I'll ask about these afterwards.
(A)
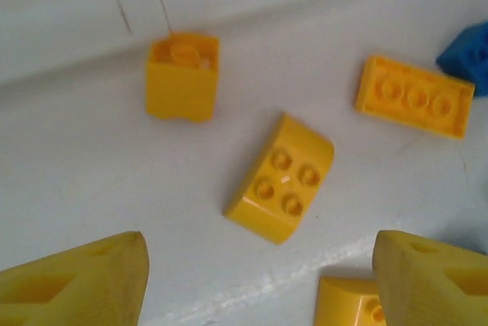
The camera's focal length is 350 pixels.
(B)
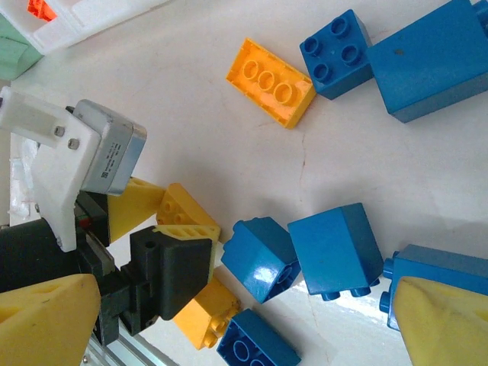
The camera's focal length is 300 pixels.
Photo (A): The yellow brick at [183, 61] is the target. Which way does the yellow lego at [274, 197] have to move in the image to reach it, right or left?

left

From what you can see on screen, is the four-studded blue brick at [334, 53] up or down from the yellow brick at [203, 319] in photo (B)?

up

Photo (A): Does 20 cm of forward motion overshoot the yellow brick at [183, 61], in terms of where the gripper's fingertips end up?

yes

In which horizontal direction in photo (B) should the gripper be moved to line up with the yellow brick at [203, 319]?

left

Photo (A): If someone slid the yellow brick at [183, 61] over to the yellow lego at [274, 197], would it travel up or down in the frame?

down

